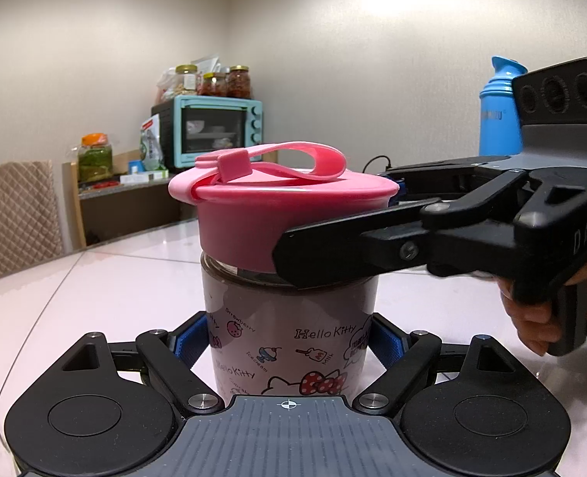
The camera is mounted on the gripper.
Is the distance from the camera to the Hello Kitty bottle at <287, 340> greater than the distance to the white tiled table at <113, 286>?
Answer:
No
Is the distance from the camera to the spot at pixel <431, 296> greater than the distance to the spot at pixel <145, 134>?
Answer:
No
Is the distance from the camera to the blue bottle at <500, 108> greater than the distance to the spot at pixel <237, 90>?
Answer:
No
Is the distance from the camera to the spot at pixel <374, 38> greater than the distance to the spot at pixel <517, 144>?
Answer:
Yes
Is the distance from the camera to the spot at pixel <314, 342> greater than the distance to the spot at pixel <500, 71>?
Answer:
No
How distant is the white tiled table at <113, 286> from the blue bottle at <500, 108>? Roughly is fine.
Answer:
The 3D distance between the blue bottle at <500, 108> and the white tiled table at <113, 286> comes to 24 inches.
